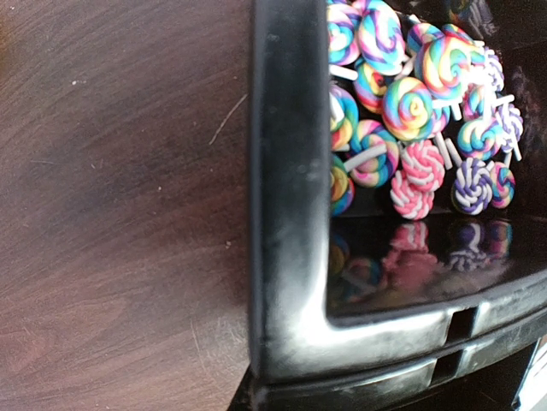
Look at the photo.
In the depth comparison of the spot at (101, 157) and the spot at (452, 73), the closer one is the spot at (452, 73).
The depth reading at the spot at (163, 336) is 16.0 cm.
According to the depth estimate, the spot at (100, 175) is 14.4 cm from the camera.
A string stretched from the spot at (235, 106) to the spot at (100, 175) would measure 8.8 cm.
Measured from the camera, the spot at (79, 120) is 13.7 cm away.
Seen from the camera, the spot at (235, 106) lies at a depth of 15.0 cm.
